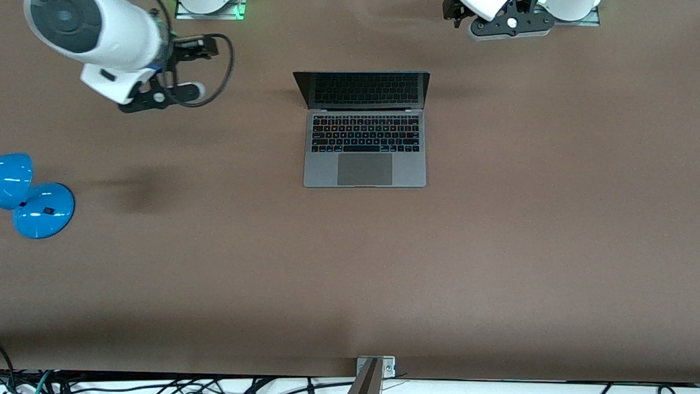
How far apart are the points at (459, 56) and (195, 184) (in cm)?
77.7
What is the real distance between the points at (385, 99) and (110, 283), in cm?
79.3
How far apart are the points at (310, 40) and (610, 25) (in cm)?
85.3
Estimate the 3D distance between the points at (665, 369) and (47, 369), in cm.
135.5
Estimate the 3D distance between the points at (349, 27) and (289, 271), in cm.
68.1
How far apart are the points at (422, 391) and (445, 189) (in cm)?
46.0
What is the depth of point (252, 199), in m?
1.08
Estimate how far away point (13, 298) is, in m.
1.01
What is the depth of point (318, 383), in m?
0.95
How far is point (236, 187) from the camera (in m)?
1.09
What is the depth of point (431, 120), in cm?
115.4
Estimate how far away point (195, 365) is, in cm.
96.1
